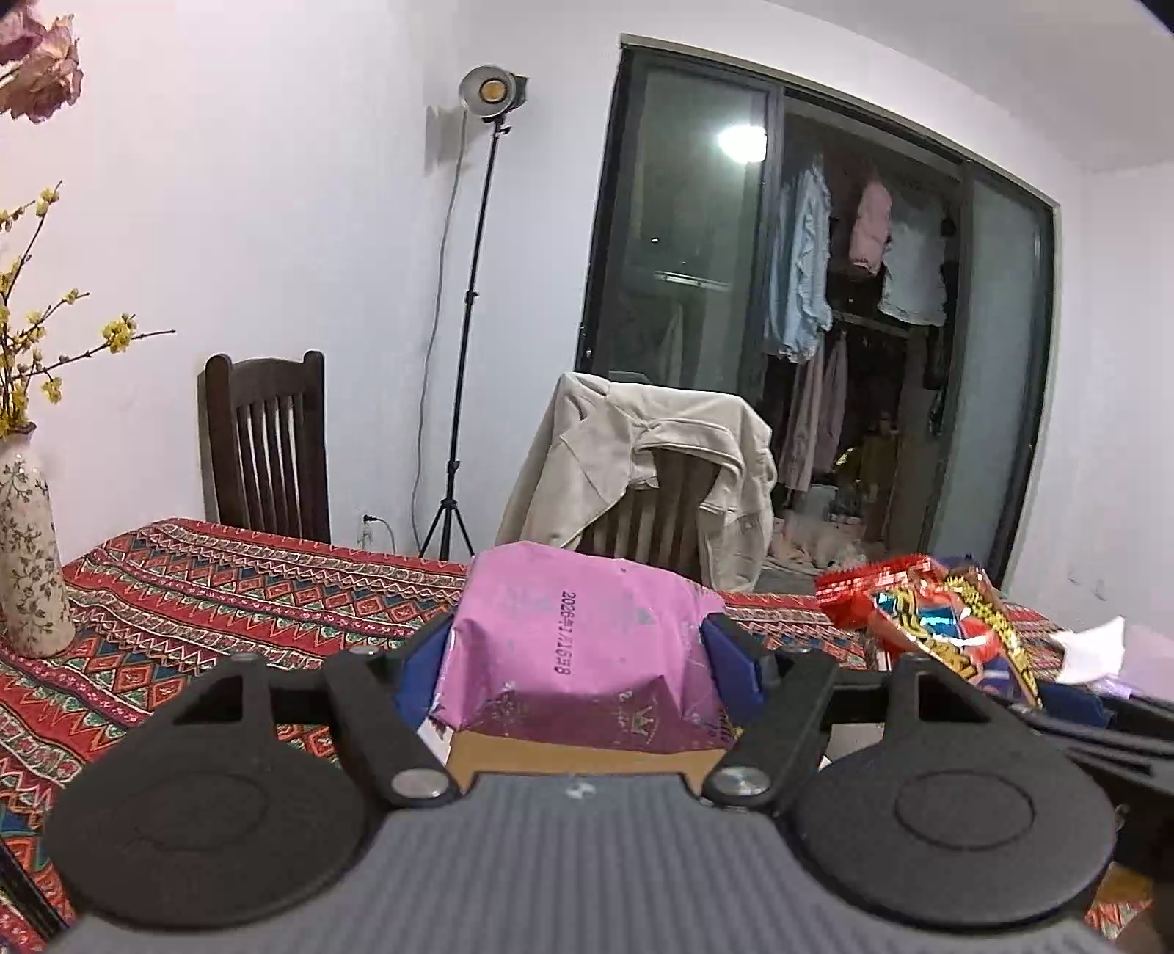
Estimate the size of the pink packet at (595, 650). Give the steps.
Physical size: about 6.4 cm
Opposite edges: (451, 630), (708, 666)
Size in the image = sqrt((708 - 451)^2 + (666 - 630)^2) = 260 px
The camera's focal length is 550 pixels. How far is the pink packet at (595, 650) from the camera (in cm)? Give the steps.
Distance from the camera = focal length * physical size / size in the image = 550 * 6.4 / 260 = 13.5 cm
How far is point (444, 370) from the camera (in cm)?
173.8
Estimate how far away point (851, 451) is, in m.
3.611
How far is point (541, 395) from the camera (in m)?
1.847
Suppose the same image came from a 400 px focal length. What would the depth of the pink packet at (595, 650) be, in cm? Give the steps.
Distance from the camera = focal length * physical size / size in the image = 400 * 6.4 / 260 = 9.8 cm
